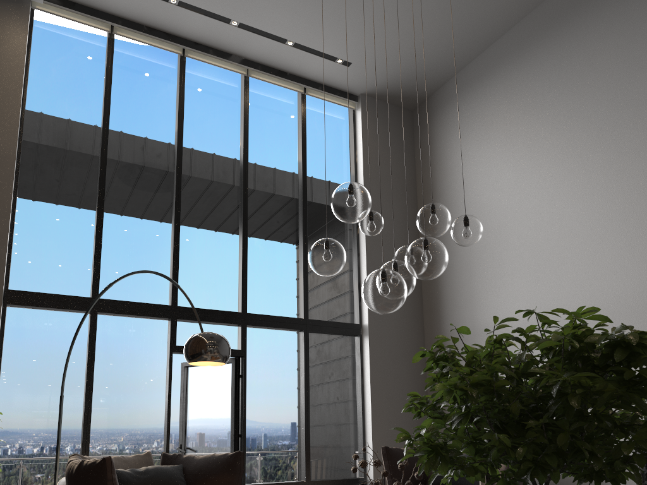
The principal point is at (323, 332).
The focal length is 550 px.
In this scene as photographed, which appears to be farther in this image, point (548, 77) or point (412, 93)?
point (412, 93)

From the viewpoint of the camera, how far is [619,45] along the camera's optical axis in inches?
219

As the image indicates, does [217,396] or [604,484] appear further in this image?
[217,396]

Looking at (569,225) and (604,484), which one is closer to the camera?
(604,484)

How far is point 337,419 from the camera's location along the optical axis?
730 centimetres

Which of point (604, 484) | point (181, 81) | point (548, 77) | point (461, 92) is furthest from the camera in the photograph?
point (461, 92)

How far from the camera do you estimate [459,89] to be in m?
7.66

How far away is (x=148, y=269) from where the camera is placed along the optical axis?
643 centimetres

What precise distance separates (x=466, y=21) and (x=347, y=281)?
3.54 metres

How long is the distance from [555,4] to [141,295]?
227 inches

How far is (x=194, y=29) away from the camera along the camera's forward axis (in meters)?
6.81

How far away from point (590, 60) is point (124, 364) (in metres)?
5.98

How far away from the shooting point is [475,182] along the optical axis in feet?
23.7

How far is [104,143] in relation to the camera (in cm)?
633

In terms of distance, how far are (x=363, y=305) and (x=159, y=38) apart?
4.22 meters

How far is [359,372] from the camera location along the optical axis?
7511mm

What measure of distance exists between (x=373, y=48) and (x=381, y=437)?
5073 mm

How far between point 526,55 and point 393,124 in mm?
2195

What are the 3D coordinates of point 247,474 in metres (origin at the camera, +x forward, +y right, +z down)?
(6.57, -0.91, 1.69)

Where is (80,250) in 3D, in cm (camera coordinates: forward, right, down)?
(610, -268, -91)

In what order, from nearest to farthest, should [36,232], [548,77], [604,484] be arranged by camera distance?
[604,484] → [36,232] → [548,77]

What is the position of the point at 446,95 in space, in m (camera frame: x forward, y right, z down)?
(7.90, 1.75, -3.39)

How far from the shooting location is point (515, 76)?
6758 mm
